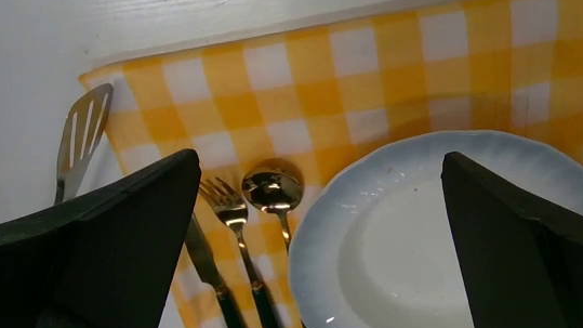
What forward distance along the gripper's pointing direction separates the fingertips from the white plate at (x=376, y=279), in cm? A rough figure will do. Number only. 2
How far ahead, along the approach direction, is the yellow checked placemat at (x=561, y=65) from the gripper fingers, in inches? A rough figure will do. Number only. 4
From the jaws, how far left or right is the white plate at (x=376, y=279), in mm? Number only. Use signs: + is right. 36
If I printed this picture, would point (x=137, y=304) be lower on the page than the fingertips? yes
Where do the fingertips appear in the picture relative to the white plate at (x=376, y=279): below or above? above
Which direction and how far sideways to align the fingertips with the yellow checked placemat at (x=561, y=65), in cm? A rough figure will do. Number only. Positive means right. 13
